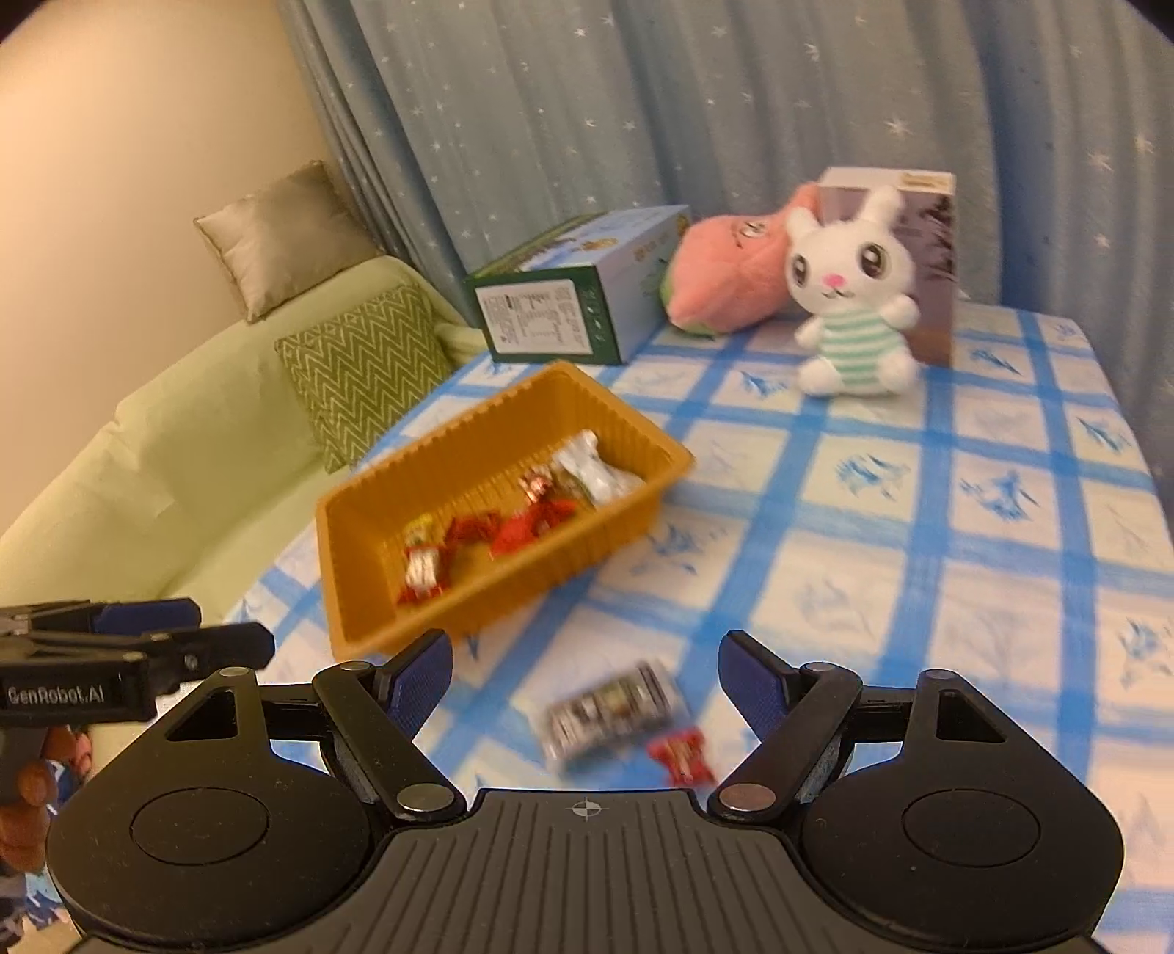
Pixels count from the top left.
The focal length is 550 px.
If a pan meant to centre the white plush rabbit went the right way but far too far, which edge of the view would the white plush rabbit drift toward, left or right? left
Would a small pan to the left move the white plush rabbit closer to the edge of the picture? yes
